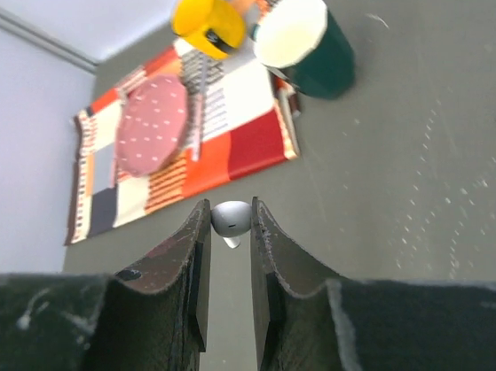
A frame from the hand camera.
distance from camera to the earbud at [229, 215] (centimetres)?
Around 14.6 centimetres.

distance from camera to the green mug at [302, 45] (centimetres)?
Around 35.0 centimetres.

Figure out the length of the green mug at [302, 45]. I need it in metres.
Around 0.123 metres.

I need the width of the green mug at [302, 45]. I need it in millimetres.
Around 77 millimetres.

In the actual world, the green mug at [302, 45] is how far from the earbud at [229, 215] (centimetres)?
Around 25.6 centimetres.

